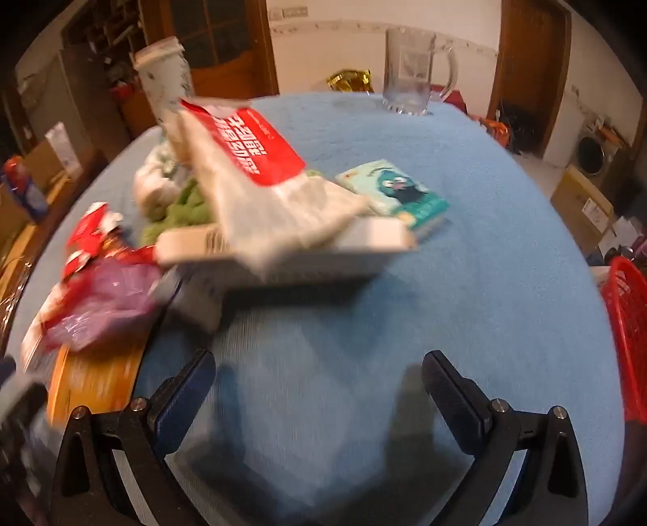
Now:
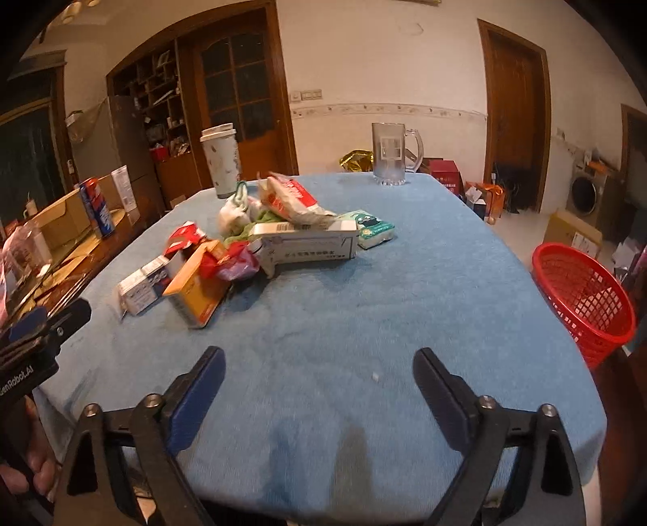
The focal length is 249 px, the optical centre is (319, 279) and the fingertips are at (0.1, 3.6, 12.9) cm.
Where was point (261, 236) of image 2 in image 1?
[175, 263]
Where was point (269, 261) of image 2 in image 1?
[205, 297]
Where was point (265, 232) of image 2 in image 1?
[183, 254]
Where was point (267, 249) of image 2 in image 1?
[197, 281]
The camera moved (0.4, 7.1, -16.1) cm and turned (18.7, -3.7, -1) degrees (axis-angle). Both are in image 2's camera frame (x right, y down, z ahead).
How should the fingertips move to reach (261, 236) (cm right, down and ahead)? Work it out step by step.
Match in image 1: (175, 263)
Lens distortion: significant, but it mostly cancels in the depth
With the camera's turn undone = (175, 263) rotated by (-18.7, 3.7, 1) degrees = (191, 343)
Parallax in y = 343 − 236 = 107 px
Pixels from centre = 343 − 279 = 64 px
Depth = (focal length × move down − pixels from centre × move ahead) ÷ parallax = (249 × 7.1 − 64 × (-16.1)) ÷ 107 = (1767.9 − (-1030.4)) ÷ 107 = 2798.3 ÷ 107 = 26.2 cm
Right of the camera ≈ -6.3 cm
Down from the camera ≈ -4.7 cm
Offset = (right, down, depth) − fingertips = (-6.3, -4.7, 26.2) − (0.1, 3.6, 12.9) = (-6.4, -8.3, 13.3) cm
If I closed now, would that point be between the fingertips? no
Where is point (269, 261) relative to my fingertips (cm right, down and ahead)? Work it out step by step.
Match in image 1: (205, 297)
Lens distortion: small
With the camera's turn undone = (205, 297) rotated by (-18.7, 3.7, 1) degrees = (215, 380)
Parallax in y = 380 − 261 = 119 px
Pixels from centre = 380 − 279 = 101 px
Depth = (focal length × move down − pixels from centre × move ahead) ÷ parallax = (249 × 7.1 − 101 × (-16.1)) ÷ 119 = (1767.9 − (-1626.1)) ÷ 119 = 3394 ÷ 119 = 28.5 cm
Right of the camera = (x − centre x) × depth ÷ focal length = (269 − 319) × 28.5 ÷ 249 = -5.7 cm
Down from the camera = (y − centre y) × depth ÷ focal length = (261 − 279) × 28.5 ÷ 249 = -2.1 cm
Offset = (right, down, depth) − fingertips = (-5.7, -2.1, 28.5) − (0.1, 3.6, 12.9) = (-5.8, -5.7, 15.6) cm
If I closed now, would that point be between the fingertips? no
